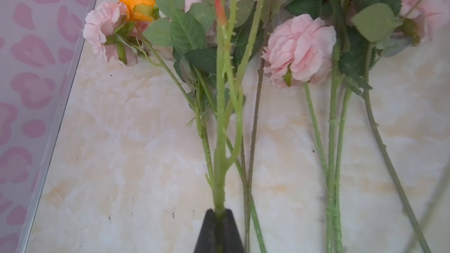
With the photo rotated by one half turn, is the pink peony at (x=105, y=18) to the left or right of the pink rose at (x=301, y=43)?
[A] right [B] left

[A]

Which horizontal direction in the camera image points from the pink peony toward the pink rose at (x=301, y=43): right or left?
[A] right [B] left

[A]

